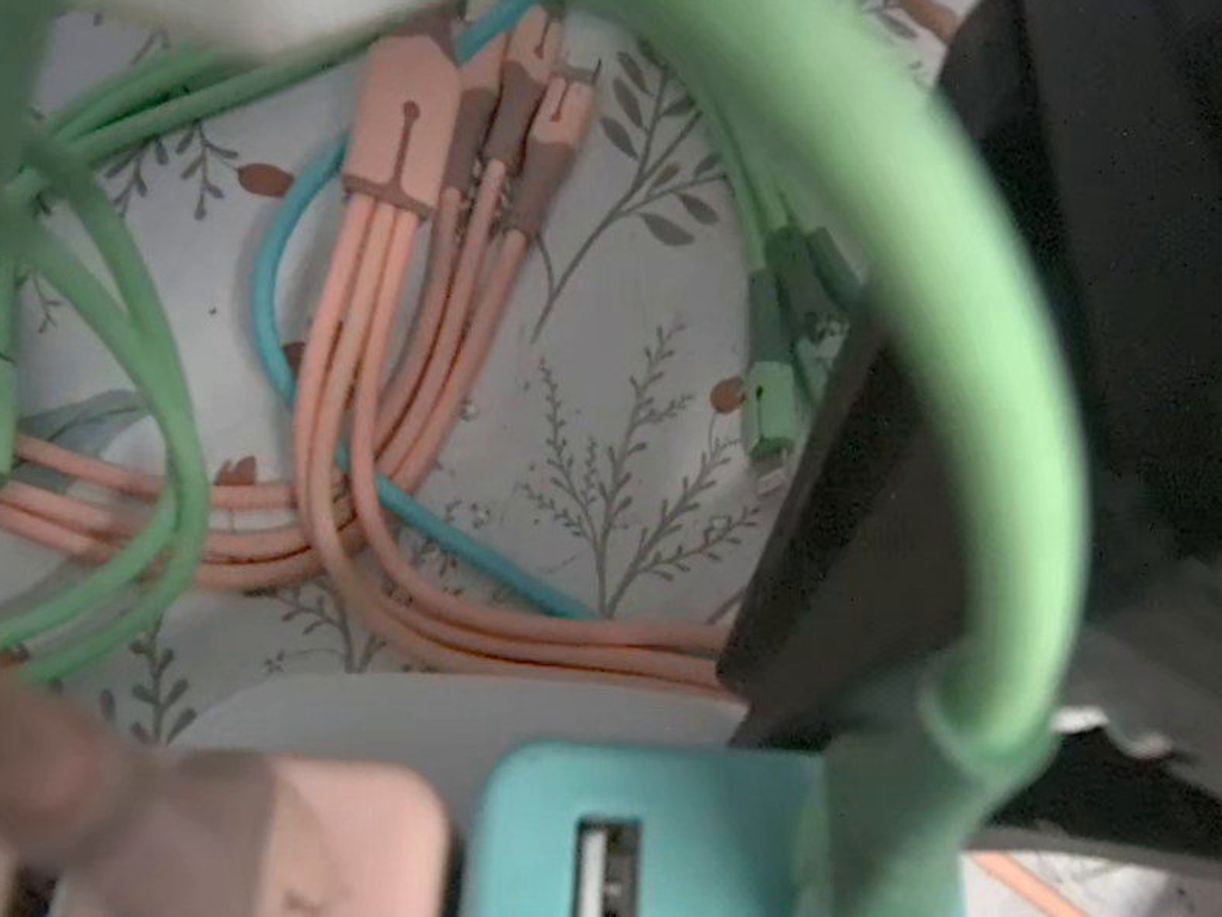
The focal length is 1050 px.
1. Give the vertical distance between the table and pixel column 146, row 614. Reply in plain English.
It's 0.0 centimetres up.
